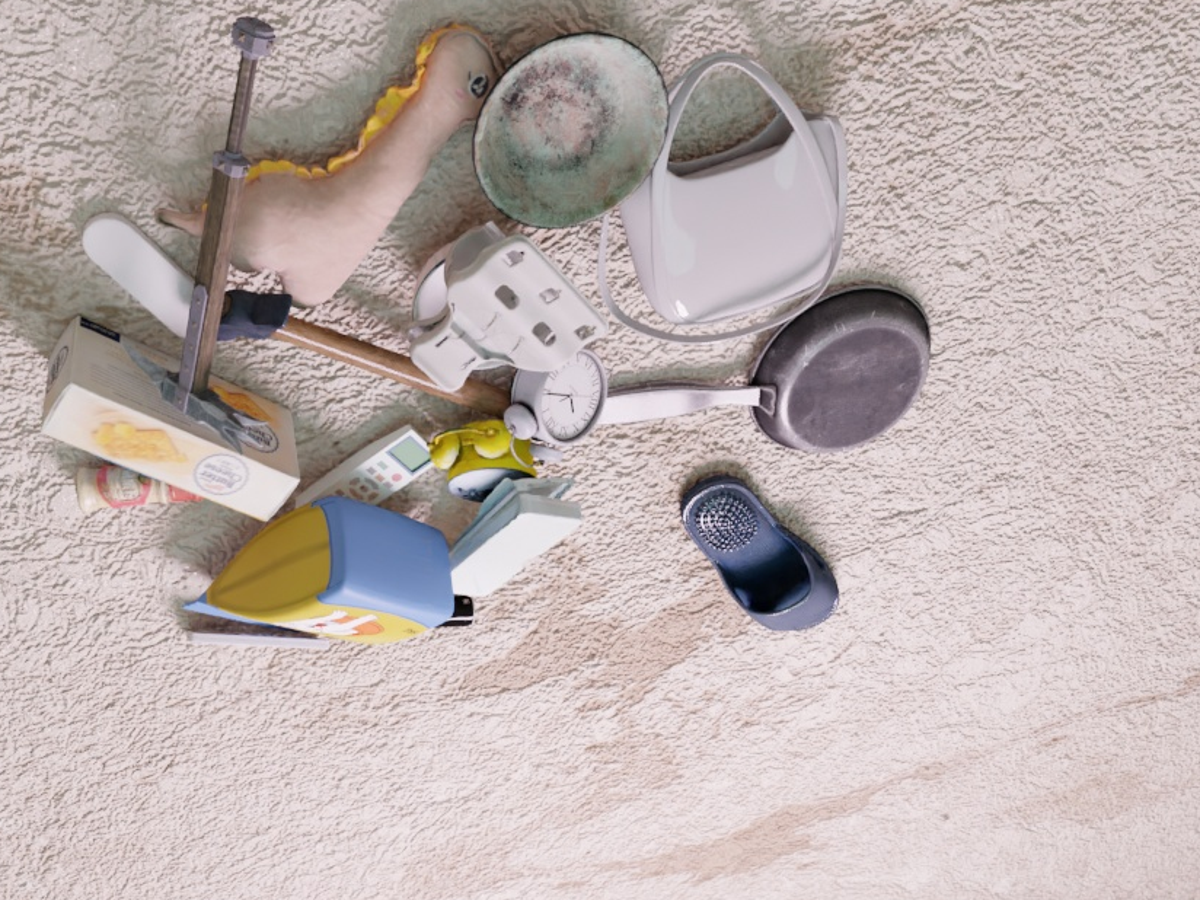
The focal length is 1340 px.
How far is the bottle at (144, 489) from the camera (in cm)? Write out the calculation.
Endpoints: (80, 508), (197, 496)
Actual size ≈ 10.4 cm
Size in the image = sqrt((197 - 80)^2 + (508 - 496)^2) = 118 px
Depth = focal length * actual size / size in the image = 1340 * 10.4 / 118 = 118.1 cm
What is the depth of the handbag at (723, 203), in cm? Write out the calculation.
Endpoints: (720, 52), (720, 341)
Actual size ≈ 23.4 cm
Size in the image = 341 - 52 = 289 px
Depth = focal length * actual size / size in the image = 1340 * 23.4 / 289 = 108.5 cm
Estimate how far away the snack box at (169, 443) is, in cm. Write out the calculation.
Endpoints: (48, 369), (299, 477)
Actual size ≈ 22.7 cm
Size in the image = sqrt((299 - 48)^2 + (477 - 369)^2) = 273 px
Depth = focal length * actual size / size in the image = 1340 * 22.7 / 273 = 111.4 cm
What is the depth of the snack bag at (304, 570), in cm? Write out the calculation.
Endpoints: (223, 568), (455, 610)
Actual size ≈ 22.0 cm
Size in the image = sqrt((455 - 223)^2 + (610 - 568)^2) = 236 px
Depth = focal length * actual size / size in the image = 1340 * 22.0 / 236 = 124.9 cm
